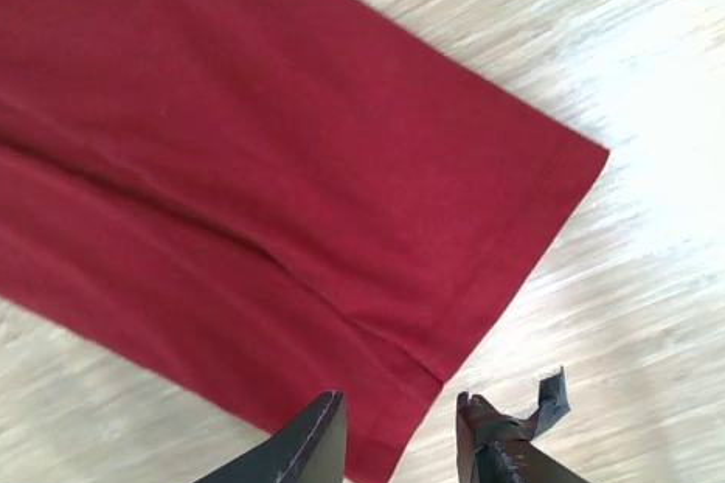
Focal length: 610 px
Should the end effector go left or right so it's aligned with the red cloth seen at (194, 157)? Reply in plain English. To center on the red cloth, the arm must translate left.
Tell me the along-axis distance from the gripper's tips to the red cloth. Reply in plain English. The remaining forward travel before the fingers are even with the red cloth is 189 mm.
